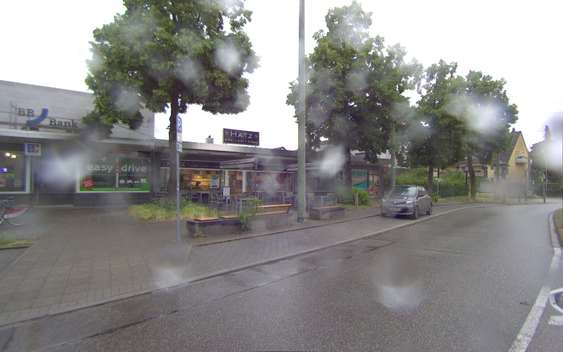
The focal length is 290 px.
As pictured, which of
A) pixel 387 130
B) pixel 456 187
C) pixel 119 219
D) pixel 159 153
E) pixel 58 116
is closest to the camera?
pixel 119 219

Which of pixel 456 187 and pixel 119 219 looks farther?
pixel 456 187

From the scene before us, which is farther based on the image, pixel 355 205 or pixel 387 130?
pixel 387 130

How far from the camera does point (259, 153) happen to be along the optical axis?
21173 millimetres

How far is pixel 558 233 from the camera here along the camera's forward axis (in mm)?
7375

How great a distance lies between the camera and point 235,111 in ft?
44.8

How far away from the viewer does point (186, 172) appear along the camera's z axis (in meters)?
25.4

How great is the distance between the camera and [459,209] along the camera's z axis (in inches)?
681

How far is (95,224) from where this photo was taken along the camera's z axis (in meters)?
9.65

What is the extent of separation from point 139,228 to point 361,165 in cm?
2324

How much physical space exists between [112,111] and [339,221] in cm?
979

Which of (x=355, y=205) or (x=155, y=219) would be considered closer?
(x=155, y=219)

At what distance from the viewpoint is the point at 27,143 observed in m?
14.6

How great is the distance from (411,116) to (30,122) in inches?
962

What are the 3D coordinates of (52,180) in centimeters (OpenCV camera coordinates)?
(-1367, 11, 1708)

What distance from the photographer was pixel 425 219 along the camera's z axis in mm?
12616

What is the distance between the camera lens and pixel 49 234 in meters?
7.96

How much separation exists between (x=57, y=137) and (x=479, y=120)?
32.9 meters

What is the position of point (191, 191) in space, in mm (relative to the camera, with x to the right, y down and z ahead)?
(-6322, 881, 19723)

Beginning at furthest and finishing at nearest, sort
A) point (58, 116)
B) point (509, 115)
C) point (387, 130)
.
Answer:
1. point (509, 115)
2. point (387, 130)
3. point (58, 116)

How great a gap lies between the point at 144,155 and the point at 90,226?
32.7 feet

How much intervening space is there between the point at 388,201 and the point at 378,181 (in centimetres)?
1704

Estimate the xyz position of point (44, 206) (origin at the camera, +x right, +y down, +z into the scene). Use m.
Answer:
(-12.17, 1.41, 14.68)
